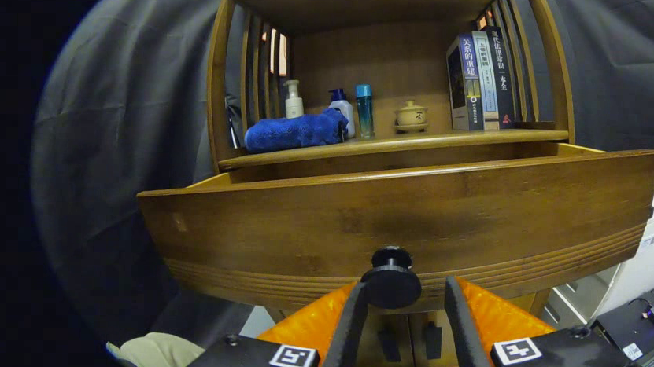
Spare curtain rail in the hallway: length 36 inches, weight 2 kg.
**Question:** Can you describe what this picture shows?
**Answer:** A gripper with orange and black fingers is at the dark round knob of a wooden drawer, below a shelf holding a blue towel, some bottles, a small lidded pot and a few books.

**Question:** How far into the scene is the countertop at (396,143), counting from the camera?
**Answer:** Roughly 29.4 cm.

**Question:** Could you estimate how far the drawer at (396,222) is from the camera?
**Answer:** Roughly 15.0 cm.

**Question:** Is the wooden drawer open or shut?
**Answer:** It's open.

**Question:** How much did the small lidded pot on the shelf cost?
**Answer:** The photo doesn't show what the pot cost, so I can't tell.

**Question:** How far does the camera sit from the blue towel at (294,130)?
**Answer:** Roughly 38.9 cm.

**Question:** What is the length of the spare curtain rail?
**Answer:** 36 inches

